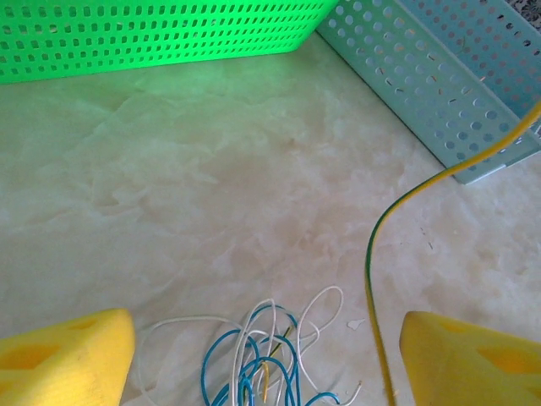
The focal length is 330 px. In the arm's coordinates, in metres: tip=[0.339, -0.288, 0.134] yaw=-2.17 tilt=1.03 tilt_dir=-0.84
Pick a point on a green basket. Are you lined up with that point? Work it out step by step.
Green basket: pixel (59, 38)
Going straight down, the gripper lands at: (190, 362)
Offset right in the picture ≈ -0.107 m
Offset up in the picture ≈ 0.164 m
Picture right, in the arm's axes = (cos(yaw), sin(yaw)) = (cos(-2.17), sin(-2.17)) = (-0.564, -0.826)
Picture up, in the arm's axes = (-sin(yaw), cos(yaw)) = (0.826, -0.564)
Move = offset right · picture right + offset up · picture up = -0.107 · (-0.564, -0.826) + 0.164 · (0.826, -0.564) = (0.196, -0.004) m
Goal = tip + move = (0.339, -0.288) + (0.196, -0.004) = (0.535, -0.292) m
Length of the move = √(0.196² + (-0.004)²) = 0.196 m
Lined up (within 0.02 m)? 0.196 ≥ 0.02, so no
